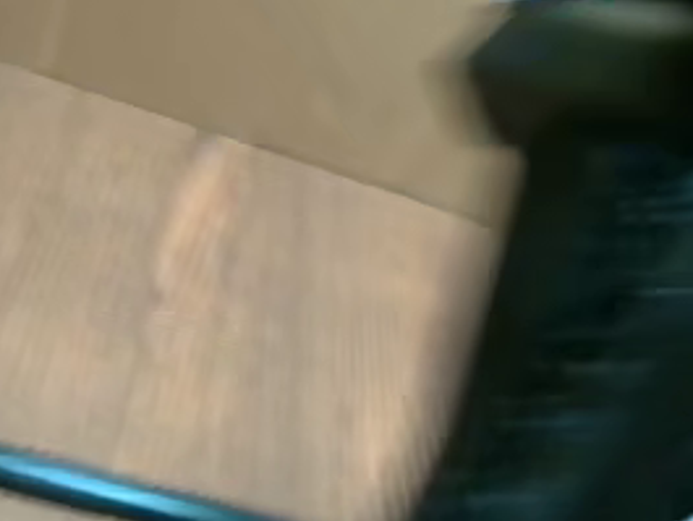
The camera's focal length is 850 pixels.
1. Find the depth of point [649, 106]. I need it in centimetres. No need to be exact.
11
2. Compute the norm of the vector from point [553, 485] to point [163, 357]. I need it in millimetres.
556
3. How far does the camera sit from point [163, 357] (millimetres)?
626
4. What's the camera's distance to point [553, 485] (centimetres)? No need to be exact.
10
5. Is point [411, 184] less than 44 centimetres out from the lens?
no
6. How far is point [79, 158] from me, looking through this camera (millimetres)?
756
